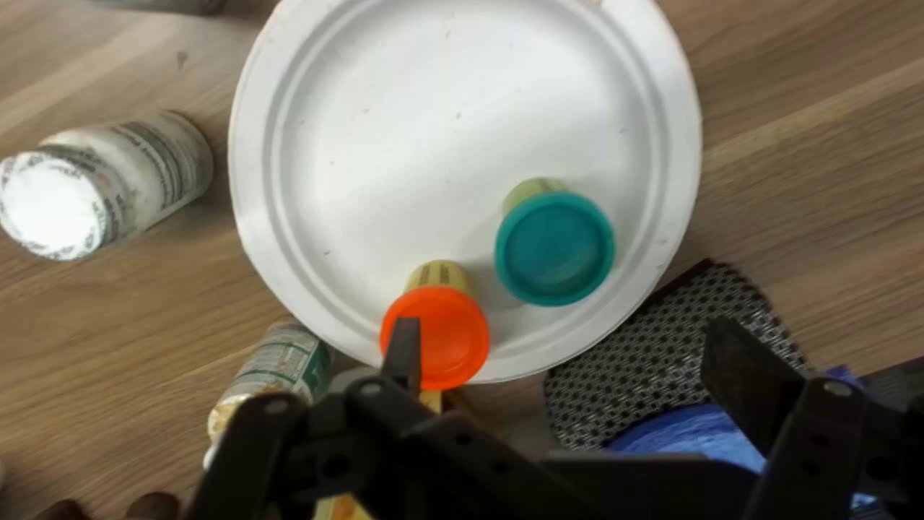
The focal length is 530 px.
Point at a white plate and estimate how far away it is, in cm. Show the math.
Position in the image: (447, 131)
Endpoints: (231, 192), (696, 192)
Size in the image = 696 - 231 = 465 px
Actual size ≈ 21.9 cm
Depth = focal length * actual size / size in the image = 530 * 21.9 / 465 = 25.0 cm
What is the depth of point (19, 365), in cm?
31.4
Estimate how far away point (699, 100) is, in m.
0.250
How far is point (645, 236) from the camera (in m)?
0.262
